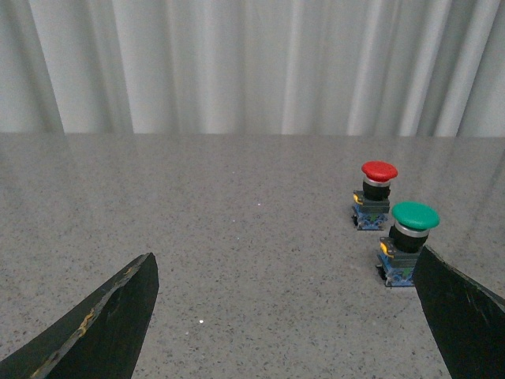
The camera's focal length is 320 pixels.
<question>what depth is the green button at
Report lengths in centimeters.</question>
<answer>26.9</answer>
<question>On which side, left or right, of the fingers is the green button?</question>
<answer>right</answer>
